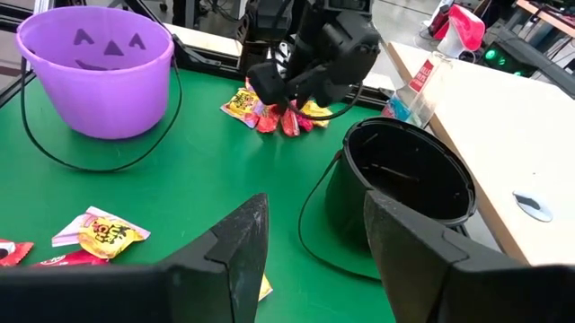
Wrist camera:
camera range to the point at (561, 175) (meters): 0.67
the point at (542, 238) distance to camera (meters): 0.50
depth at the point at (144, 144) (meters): 0.45
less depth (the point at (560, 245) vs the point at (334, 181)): point at (334, 181)
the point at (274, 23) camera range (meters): 0.53
